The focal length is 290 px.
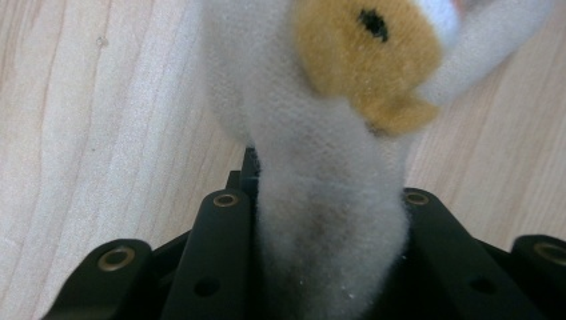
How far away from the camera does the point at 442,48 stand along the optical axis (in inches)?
3.80

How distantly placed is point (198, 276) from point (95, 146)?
0.270 feet

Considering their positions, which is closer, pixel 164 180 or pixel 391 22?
pixel 391 22

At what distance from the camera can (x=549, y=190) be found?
12.0 cm

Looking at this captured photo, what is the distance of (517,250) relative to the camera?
0.07 metres

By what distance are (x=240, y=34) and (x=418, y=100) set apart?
0.193 feet

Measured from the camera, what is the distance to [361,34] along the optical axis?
0.269 feet

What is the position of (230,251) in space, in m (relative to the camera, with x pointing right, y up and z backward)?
(-0.011, -0.019, -0.061)

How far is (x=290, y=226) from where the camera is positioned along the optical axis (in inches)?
2.71

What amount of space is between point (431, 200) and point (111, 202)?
110 mm

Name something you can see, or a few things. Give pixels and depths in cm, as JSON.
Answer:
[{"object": "cream plush", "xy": [327, 200], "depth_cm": 6.7}]

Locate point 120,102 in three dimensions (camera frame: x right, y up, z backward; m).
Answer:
(-0.062, 0.022, -0.110)

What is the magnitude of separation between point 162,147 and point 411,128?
0.09 metres

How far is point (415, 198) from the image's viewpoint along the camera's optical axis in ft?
0.26

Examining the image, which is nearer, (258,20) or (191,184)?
(258,20)

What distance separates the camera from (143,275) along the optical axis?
5.8cm

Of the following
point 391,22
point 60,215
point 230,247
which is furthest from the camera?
point 60,215

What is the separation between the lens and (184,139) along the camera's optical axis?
111 mm
